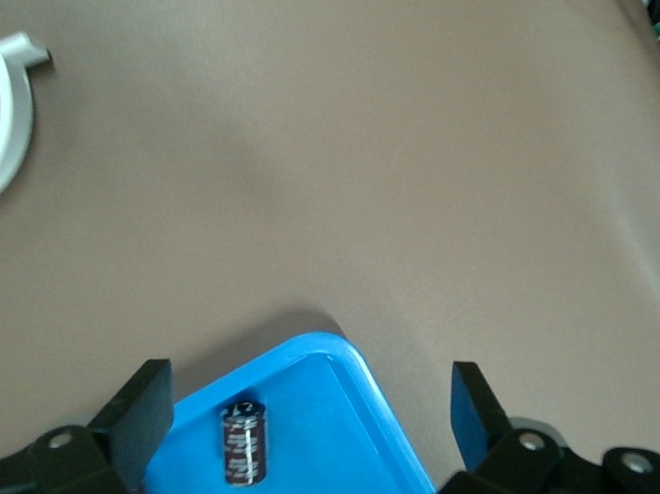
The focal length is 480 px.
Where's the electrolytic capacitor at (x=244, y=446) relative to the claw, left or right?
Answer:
Pretty sure it's left.
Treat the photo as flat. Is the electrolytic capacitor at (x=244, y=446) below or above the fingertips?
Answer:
The electrolytic capacitor at (x=244, y=446) appears below the fingertips in the photo.
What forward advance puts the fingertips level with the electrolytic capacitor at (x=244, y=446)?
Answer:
Close to 0.121 m.
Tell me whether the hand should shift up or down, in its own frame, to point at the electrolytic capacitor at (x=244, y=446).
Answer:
Go down.
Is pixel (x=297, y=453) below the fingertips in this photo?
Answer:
Yes.
